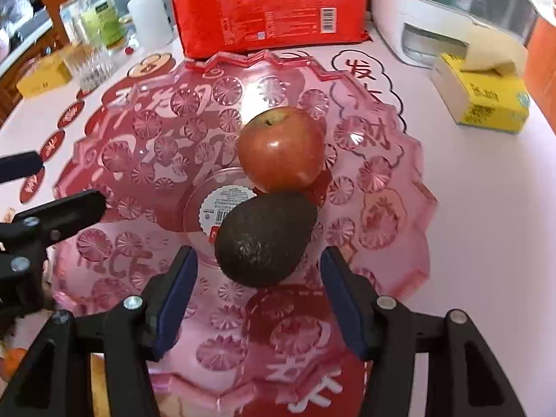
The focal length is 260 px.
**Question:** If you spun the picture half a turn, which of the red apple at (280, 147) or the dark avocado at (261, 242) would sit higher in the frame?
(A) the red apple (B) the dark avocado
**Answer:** (B)

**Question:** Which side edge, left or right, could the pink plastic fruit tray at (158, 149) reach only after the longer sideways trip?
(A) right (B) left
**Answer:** (A)

